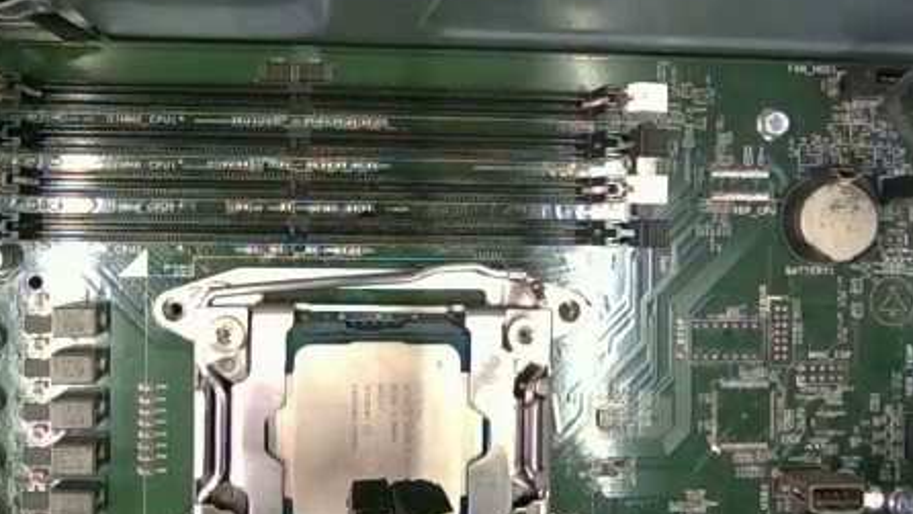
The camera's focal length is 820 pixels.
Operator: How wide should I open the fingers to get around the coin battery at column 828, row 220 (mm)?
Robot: 23 mm.
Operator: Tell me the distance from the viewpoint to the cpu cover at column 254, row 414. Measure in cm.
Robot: 18.4 cm.
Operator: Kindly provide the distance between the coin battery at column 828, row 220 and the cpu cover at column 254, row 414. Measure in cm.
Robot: 14.5 cm.
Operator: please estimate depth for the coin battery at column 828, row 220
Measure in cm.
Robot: 19.6 cm.
